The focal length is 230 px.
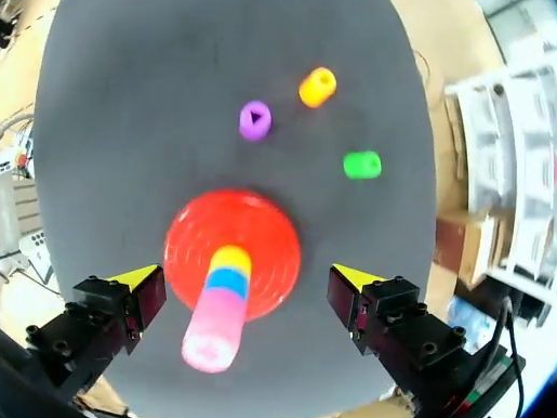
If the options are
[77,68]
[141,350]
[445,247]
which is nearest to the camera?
[77,68]

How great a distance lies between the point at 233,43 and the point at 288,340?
1.451 feet

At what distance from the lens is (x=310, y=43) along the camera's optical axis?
0.253 meters

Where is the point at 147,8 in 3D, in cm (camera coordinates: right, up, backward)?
(-19.1, 30.4, -20.1)

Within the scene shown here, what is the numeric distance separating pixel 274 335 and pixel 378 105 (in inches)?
14.69

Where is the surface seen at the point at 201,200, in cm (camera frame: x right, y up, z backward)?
(-8.8, 0.9, -25.3)

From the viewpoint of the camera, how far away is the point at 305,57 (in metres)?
0.256

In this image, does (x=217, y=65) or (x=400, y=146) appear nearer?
(x=217, y=65)

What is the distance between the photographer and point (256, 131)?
0.220 meters

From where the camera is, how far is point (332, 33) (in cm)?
25.3

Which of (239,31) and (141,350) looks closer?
(239,31)

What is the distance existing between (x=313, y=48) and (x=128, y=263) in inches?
15.74

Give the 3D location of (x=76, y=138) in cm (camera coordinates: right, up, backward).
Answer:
(-29.2, 9.7, -22.3)

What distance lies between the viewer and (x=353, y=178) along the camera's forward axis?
29.1 cm

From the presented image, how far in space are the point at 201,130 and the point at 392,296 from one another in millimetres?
259

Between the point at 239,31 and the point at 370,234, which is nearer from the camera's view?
the point at 239,31

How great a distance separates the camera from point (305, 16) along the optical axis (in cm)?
24.3

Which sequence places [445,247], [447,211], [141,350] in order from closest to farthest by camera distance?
[141,350] < [445,247] < [447,211]

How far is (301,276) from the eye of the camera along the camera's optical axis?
305 millimetres

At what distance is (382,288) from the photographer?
0.079 m

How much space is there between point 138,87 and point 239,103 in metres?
0.142

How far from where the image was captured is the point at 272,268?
273mm

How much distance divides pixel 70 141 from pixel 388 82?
19.21 inches
